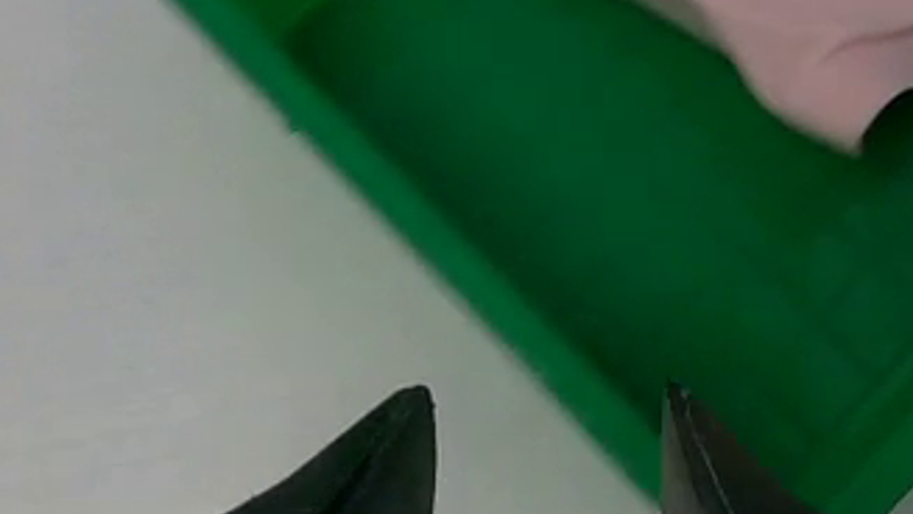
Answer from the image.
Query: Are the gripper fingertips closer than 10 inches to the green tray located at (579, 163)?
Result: yes
